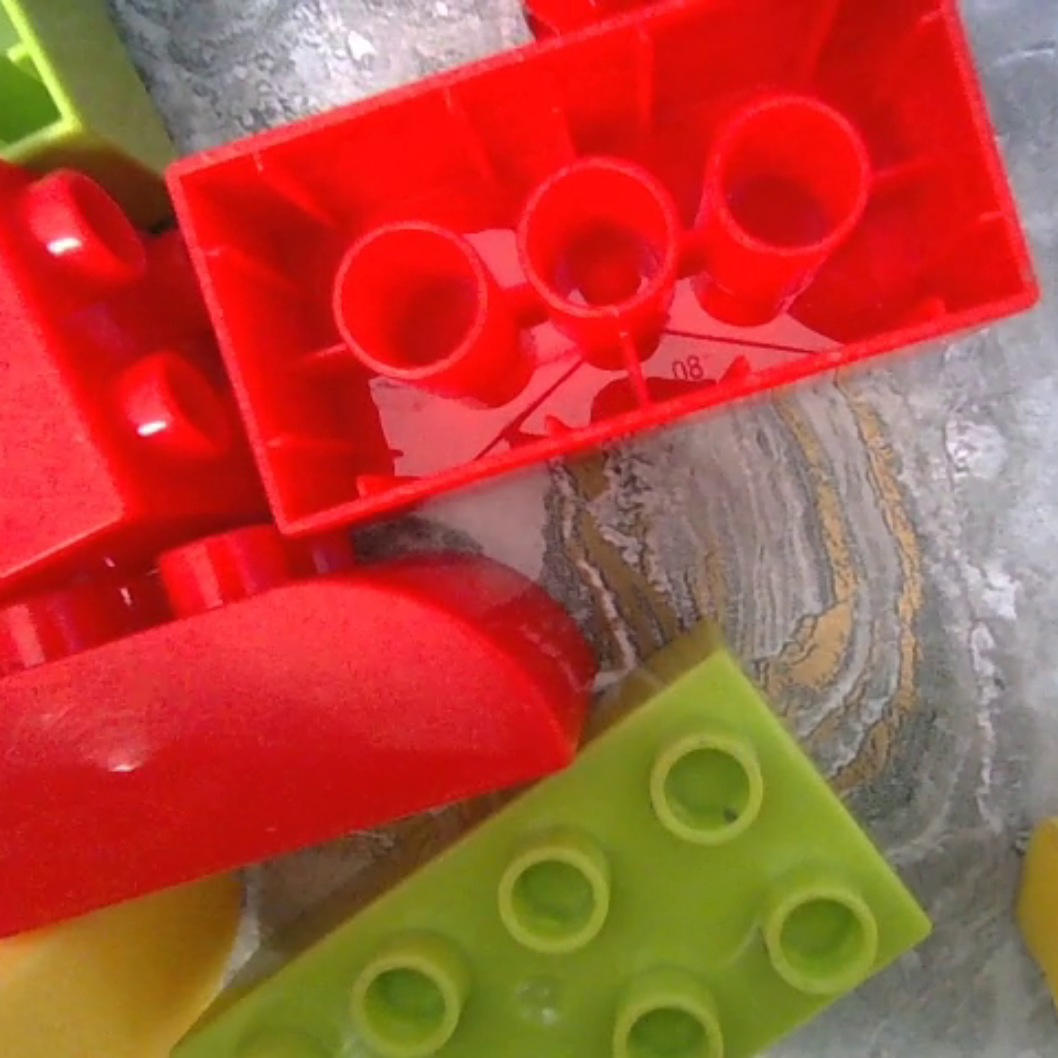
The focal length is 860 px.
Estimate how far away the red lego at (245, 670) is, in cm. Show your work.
Actual span ≈ 2.4 cm
Opposite edges: (206, 541), (298, 845)
Span in pixels = √((298 − 206)² + (845 − 541)²) = 318 px
Depth = focal length × actual span ÷ span in pixels = 860 × 2.4 ÷ 318 = 6.5 cm
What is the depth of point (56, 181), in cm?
6.5
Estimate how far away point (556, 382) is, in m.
0.09
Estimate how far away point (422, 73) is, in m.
0.09
